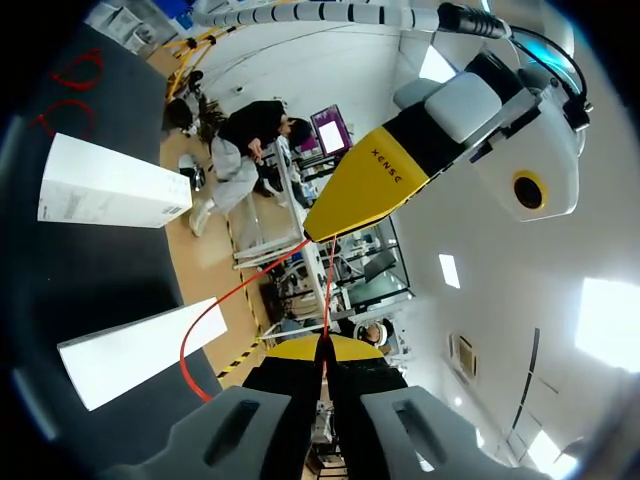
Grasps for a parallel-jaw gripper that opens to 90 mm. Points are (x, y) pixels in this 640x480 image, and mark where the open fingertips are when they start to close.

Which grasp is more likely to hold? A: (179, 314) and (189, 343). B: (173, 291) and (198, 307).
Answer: A

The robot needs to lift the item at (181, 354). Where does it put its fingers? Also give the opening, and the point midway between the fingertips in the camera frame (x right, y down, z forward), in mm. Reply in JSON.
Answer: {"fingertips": [[172, 323], [191, 337]], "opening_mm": 36, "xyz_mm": [-183, 110, 208]}

